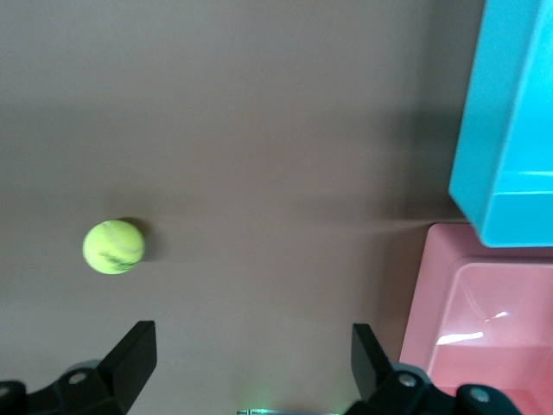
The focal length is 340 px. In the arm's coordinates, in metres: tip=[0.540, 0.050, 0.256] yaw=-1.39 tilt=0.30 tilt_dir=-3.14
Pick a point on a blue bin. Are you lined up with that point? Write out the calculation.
Blue bin: at (521, 159)
Where the gripper would land: (278, 172)
Error right in the image: about 0.284 m
Error up in the image: about 0.016 m
Image right, in the arm's axes = (cos(yaw), sin(yaw)) = (cos(-1.39), sin(-1.39)) = (0.180, -0.984)
Image up, in the arm's axes = (-sin(yaw), cos(yaw)) = (0.984, 0.180)
Move = error right * image right + error up * image up = 0.284 * (0.180, -0.984) + 0.016 * (0.984, 0.180) = (0.067, -0.277) m
Target = tip + move = (0.540, 0.050) + (0.067, -0.277) = (0.607, -0.227) m
Distance to move = sqrt(0.067^2 + (-0.277)^2) = 0.285 m
Lined up (within 0.02 m)? 0.285 >= 0.02, so no
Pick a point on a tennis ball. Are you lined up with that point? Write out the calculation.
Tennis ball: at (114, 244)
Where the gripper would land: (278, 172)
Error right in the image: about -0.193 m
Error up in the image: about -0.073 m
Image right, in the arm's axes = (cos(yaw), sin(yaw)) = (cos(-1.39), sin(-1.39)) = (0.180, -0.984)
Image up, in the arm's axes = (-sin(yaw), cos(yaw)) = (0.984, 0.180)
Move = error right * image right + error up * image up = -0.193 * (0.180, -0.984) + (-0.073) * (0.984, 0.180) = (-0.107, 0.177) m
Target = tip + move = (0.540, 0.050) + (-0.107, 0.177) = (0.433, 0.227) m
Distance to move = sqrt((-0.107)^2 + 0.177^2) = 0.207 m
Lined up (within 0.02 m)? 0.207 >= 0.02, so no
